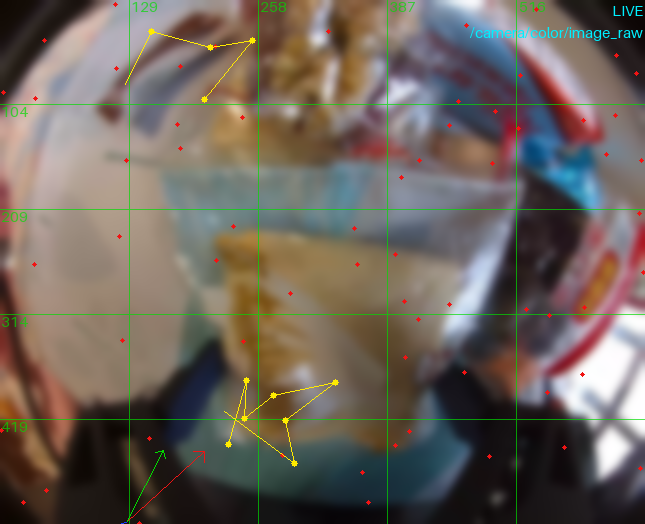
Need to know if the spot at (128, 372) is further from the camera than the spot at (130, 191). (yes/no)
Yes
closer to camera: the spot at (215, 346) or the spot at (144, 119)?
spot at (215, 346)
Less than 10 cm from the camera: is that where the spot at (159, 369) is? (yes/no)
No
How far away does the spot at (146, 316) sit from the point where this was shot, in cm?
17.7
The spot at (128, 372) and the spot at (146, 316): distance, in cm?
8.6
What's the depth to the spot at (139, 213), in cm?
15.8
